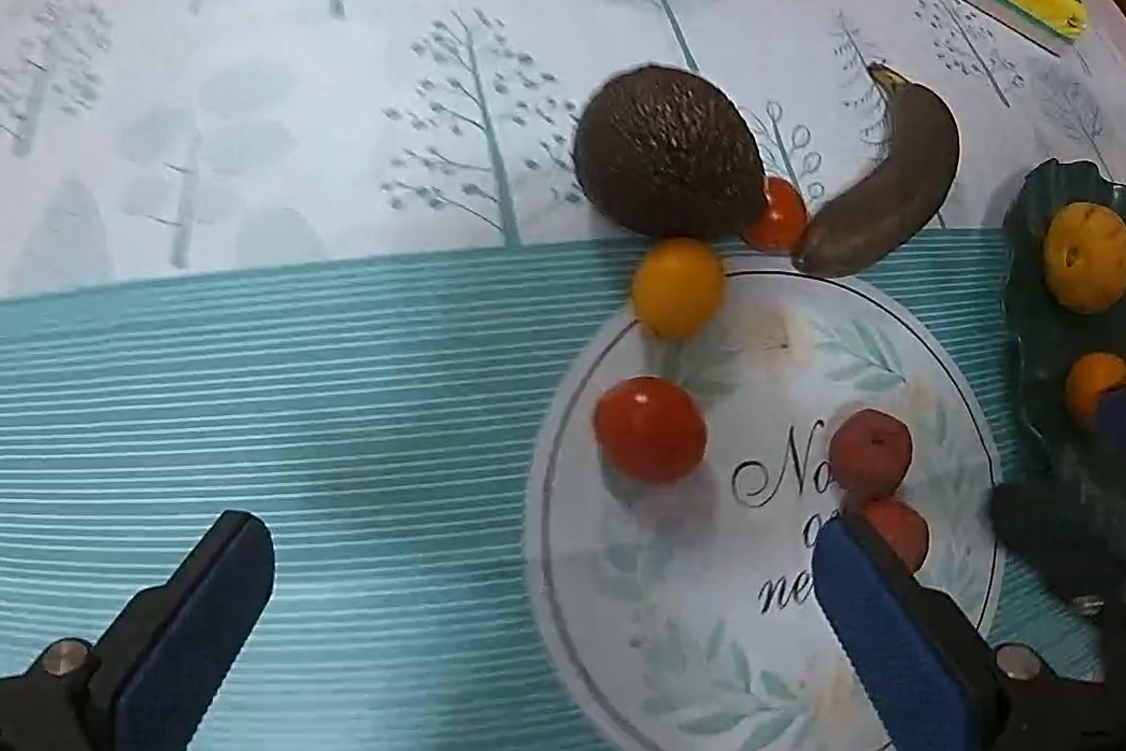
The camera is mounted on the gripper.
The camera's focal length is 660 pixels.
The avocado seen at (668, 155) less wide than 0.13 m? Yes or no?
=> Yes.
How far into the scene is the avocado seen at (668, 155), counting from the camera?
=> 0.200 m.
